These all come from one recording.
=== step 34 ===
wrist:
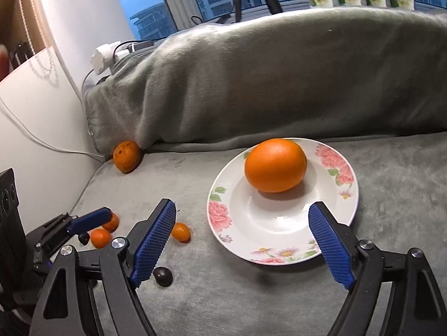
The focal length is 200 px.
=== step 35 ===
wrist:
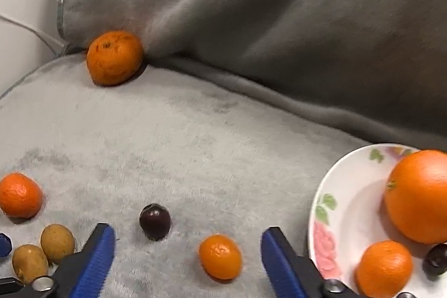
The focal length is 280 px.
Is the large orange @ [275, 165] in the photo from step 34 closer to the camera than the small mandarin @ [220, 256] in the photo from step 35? no
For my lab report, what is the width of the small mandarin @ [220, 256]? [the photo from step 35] 2.5 centimeters
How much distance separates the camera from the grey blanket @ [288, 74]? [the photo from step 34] 25.1 centimeters
